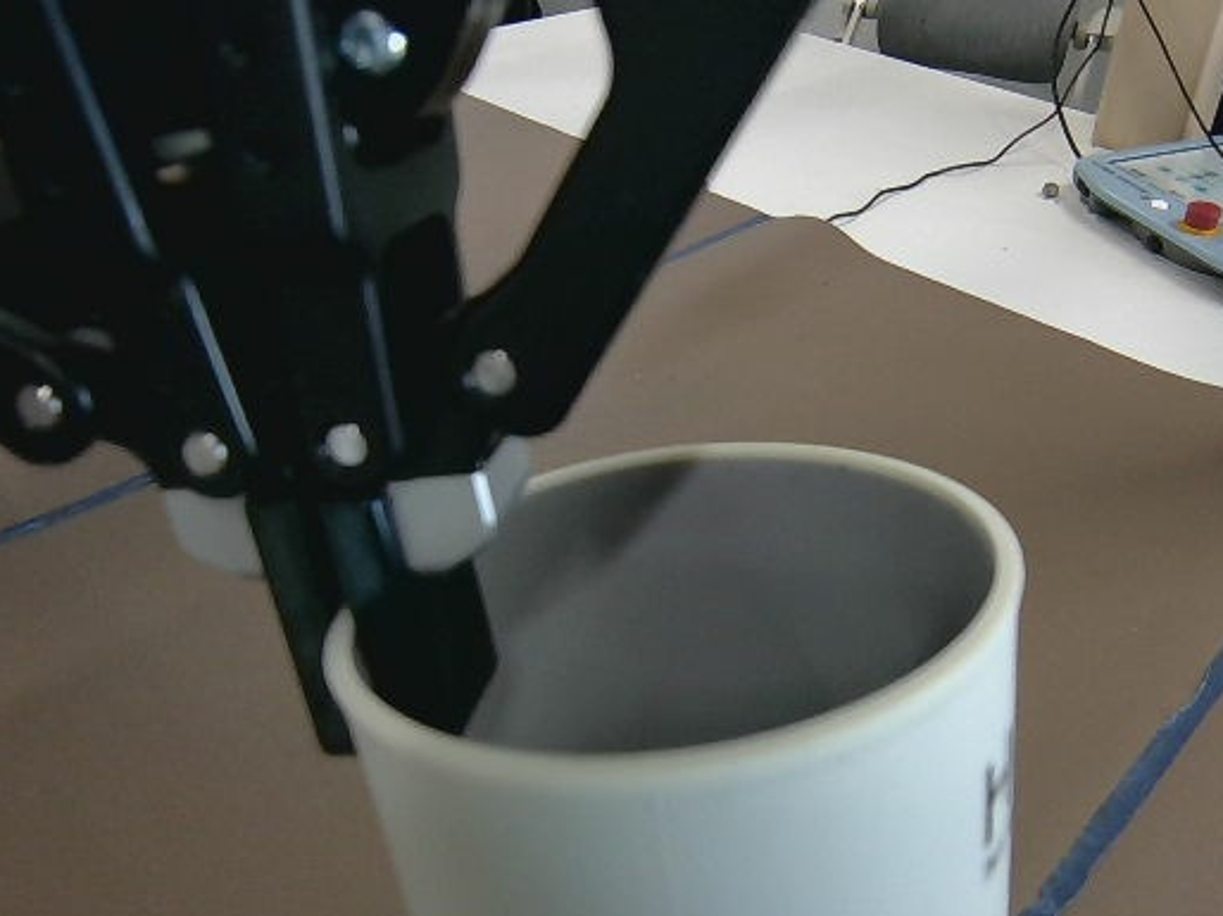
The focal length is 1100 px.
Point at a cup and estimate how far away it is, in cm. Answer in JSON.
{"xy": [703, 857], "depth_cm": 11.4}
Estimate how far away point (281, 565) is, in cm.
13.9
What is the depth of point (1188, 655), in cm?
43.0
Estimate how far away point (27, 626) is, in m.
0.418
